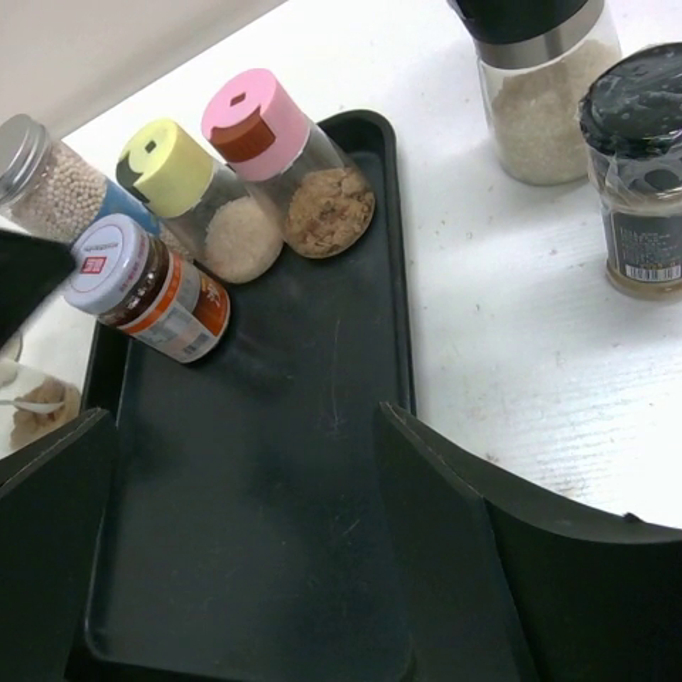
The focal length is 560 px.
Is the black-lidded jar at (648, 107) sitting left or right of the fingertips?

right

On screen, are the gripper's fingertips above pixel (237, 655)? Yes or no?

yes

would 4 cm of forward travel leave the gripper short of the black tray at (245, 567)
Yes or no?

no

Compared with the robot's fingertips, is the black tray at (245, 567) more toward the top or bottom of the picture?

bottom

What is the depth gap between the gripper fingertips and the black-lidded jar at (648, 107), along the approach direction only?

8.0 cm

